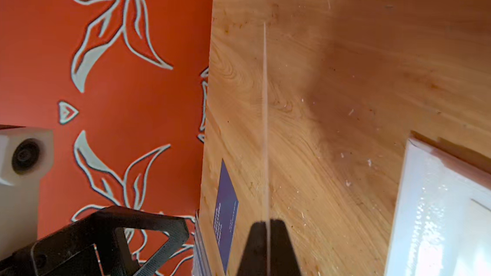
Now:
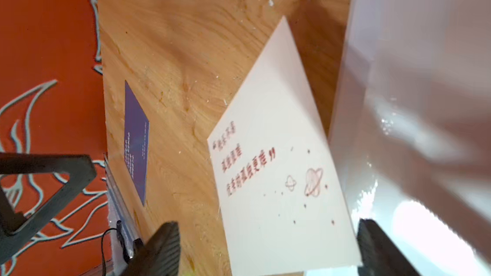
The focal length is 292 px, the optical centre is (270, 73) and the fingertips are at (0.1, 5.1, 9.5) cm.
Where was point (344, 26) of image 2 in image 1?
[394, 203]
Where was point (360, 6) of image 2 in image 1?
[404, 196]
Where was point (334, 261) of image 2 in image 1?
out of view
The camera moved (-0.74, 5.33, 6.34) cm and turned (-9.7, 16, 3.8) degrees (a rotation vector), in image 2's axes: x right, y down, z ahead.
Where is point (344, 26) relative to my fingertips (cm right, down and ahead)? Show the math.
Match in image 1: (394, 203)
Lens distortion: small, but non-square pixels can throw off triangulation
Estimated depth ≈ 12.7 cm
Right of the camera = (x − centre x) × depth / focal length = (344 − 270) × 12.7 / 292 = 3.2 cm
Down from the camera = (y − centre y) × depth / focal length = (26 − 73) × 12.7 / 292 = -2.0 cm
Offset = (right, down, depth) − fingertips = (3.2, -2.0, 12.7) − (0.1, 5.1, 9.5) = (3.1, -7.1, 3.2) cm
Would the fingertips close on that exact spot? no
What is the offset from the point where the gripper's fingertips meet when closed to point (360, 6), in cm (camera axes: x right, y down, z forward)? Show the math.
Match in image 1: (404, 196)
Lens distortion: small, but non-square pixels can throw off triangulation
Estimated depth ≈ 11.6 cm
Right of the camera ≈ 3.6 cm
Down from the camera ≈ -2.5 cm
Offset = (right, down, depth) − fingertips = (3.6, -2.5, 11.6) − (0.1, 5.1, 9.5) = (3.5, -7.6, 2.1) cm
Would the fingertips close on that exact spot? no
